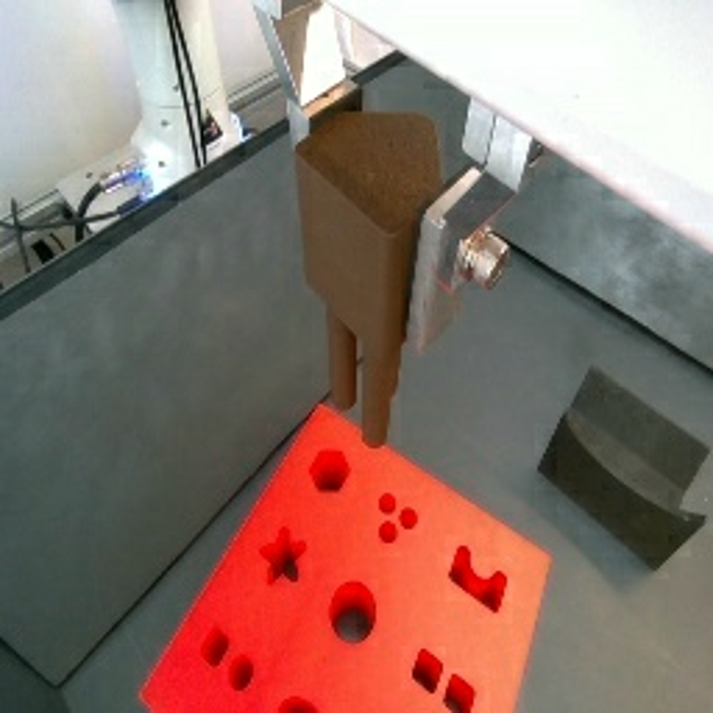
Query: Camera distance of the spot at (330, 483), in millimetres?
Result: It's 429 mm away.
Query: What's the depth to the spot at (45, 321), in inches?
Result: I'd estimate 14 in.
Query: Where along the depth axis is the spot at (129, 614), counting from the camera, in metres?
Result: 0.38 m from the camera.
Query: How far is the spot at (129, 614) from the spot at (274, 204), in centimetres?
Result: roughly 32 cm
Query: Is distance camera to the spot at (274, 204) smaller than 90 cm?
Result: yes
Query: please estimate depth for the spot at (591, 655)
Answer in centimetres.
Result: It's roughly 36 cm from the lens.
